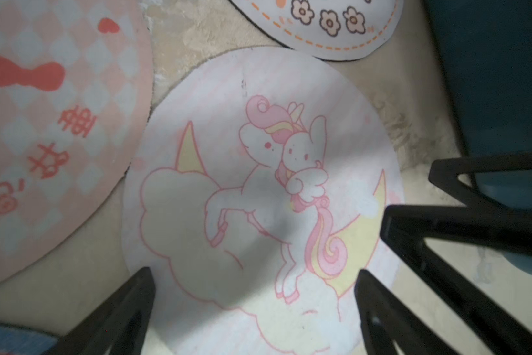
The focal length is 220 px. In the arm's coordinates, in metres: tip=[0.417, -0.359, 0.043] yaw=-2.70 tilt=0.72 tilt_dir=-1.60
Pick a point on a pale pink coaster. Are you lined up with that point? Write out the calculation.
Pale pink coaster: at (57, 68)
Going straight down, the gripper lands at: (246, 267)
Error right in the image ≈ -0.085 m
Error up in the image ≈ 0.084 m
Image right, in the arm's axes = (cos(yaw), sin(yaw)) = (cos(-2.70), sin(-2.70)) = (-0.904, -0.427)
Image up, in the arm's axes = (-sin(yaw), cos(yaw)) = (0.427, -0.904)
Move = error right × image right + error up × image up = -0.085 × (-0.904, -0.427) + 0.084 × (0.427, -0.904) = (0.113, -0.040) m
Target = tip + move = (0.417, -0.359) + (0.113, -0.040) = (0.530, -0.399) m
Distance to move = √(0.113² + (-0.040)²) = 0.120 m
Lined up (within 0.02 m)? 0.120 ≥ 0.02, so no
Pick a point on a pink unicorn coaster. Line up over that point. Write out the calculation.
Pink unicorn coaster: at (264, 180)
Going straight down, the gripper lands at: (246, 267)
Error right in the image ≈ 0.009 m
Error up in the image ≈ 0.042 m
Image right, in the arm's axes = (cos(yaw), sin(yaw)) = (cos(-2.70), sin(-2.70)) = (-0.904, -0.427)
Image up, in the arm's axes = (-sin(yaw), cos(yaw)) = (0.427, -0.904)
Move = error right × image right + error up × image up = 0.009 × (-0.904, -0.427) + 0.042 × (0.427, -0.904) = (0.010, -0.042) m
Target = tip + move = (0.417, -0.359) + (0.010, -0.042) = (0.427, -0.401) m
Distance to move = √(0.010² + (-0.042)²) = 0.043 m
Lined up before the move (within 0.02 m)? 0.043 ≥ 0.02, so no
